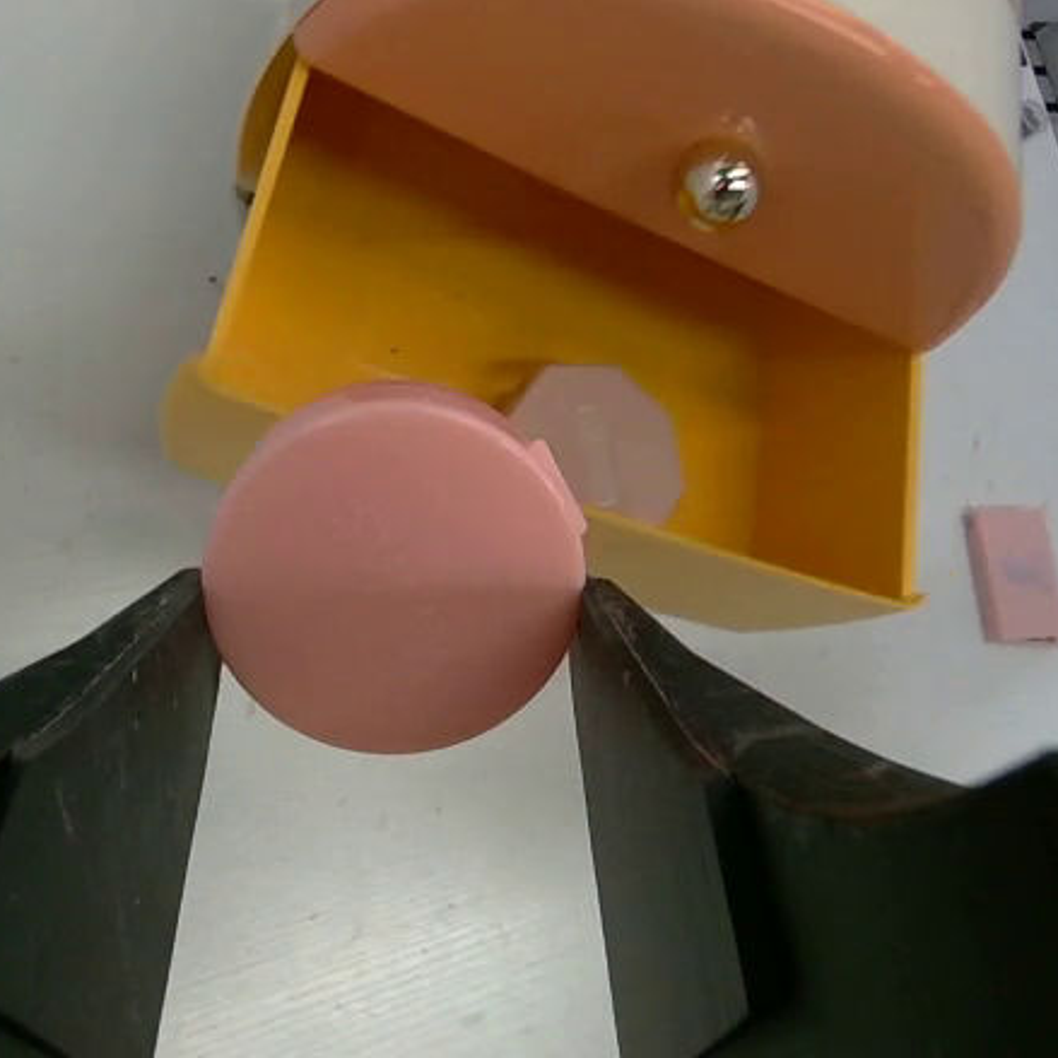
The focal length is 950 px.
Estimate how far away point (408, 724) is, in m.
0.145
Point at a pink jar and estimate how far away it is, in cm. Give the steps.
Position in the image: (391, 557)
Opposite edges: (350, 751), (440, 388)
Size in pixels = sqrt((440 - 350)**2 + (751 - 388)**2) = 374 px
Actual size ~ 5.8 cm
Distance from the camera = focal length * actual size / size in pixels = 950 * 5.8 / 374 = 14.7 cm
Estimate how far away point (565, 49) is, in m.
0.227
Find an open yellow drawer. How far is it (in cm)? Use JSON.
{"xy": [473, 312], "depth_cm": 33.8}
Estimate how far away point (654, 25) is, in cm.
21.5
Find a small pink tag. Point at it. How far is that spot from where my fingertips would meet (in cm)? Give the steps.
Where the fingertips would meet: at (396, 595), depth ~ 14.9 cm
Small pink tag: at (1015, 572), depth ~ 53.3 cm
Ahead = object depth - fingertip depth = 53.3 - 14.9 = 38.4 cm
Right of the fingertips ~ 33.8 cm
Down from the fingertips ~ 3.1 cm
Total distance = sqrt(ahead**2 + right**2 + down**2) = sqrt(38.4**2 + 33.8**2 + 3.1**2) = 51.3 cm
